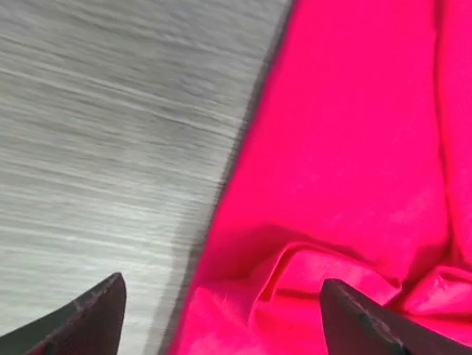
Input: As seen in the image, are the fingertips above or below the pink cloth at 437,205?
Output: In the image, the fingertips are below the pink cloth at 437,205.
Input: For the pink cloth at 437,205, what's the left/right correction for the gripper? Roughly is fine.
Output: Just about 12 centimeters right.
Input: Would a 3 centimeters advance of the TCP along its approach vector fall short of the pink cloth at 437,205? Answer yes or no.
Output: Yes
